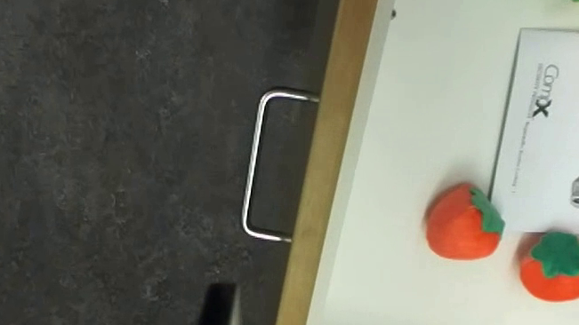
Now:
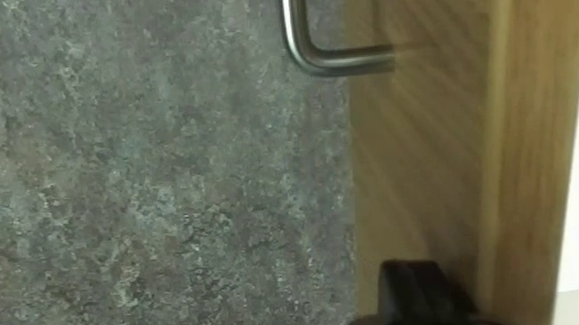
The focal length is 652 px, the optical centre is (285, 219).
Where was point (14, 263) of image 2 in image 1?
[72, 241]
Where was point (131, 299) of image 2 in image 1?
[152, 296]
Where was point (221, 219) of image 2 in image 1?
[244, 254]
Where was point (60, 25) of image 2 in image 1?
[173, 78]
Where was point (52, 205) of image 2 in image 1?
[118, 206]
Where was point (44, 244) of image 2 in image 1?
[101, 234]
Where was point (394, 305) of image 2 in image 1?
on the gripper
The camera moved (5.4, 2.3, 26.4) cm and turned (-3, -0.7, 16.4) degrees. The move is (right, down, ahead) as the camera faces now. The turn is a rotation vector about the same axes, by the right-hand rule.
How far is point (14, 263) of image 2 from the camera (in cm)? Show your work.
In image 1: (72, 241)
Lens distortion: small
With the camera's turn undone = (72, 241) rotated by (3, 0.7, -16.4) degrees = (91, 265)
Parallax in x = 91 − 14 = 77 px
Pixels from centre = 91 − 285 = -194 px
Depth = (focal length × move right − pixels from centre × move ahead) ÷ parallax = (652 × 5.4 − (-194) × 26.4) ÷ 77 = (3520.8 − (-5121.6)) ÷ 77 = 8642.4 ÷ 77 = 112.2 cm
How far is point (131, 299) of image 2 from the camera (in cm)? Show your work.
In image 1: (152, 296)
Lens distortion: small
With the camera's turn undone = (152, 296) rotated by (3, 0.7, -16.4) degrees = (183, 295)
Parallax in x = 183 − 131 = 52 px
Pixels from centre = 183 − 285 = -102 px
Depth = (focal length × move right − pixels from centre × move ahead) ÷ parallax = (652 × 5.4 − (-102) × 26.4) ÷ 52 = (3520.8 − (-2692.8)) ÷ 52 = 6213.6 ÷ 52 = 119.5 cm
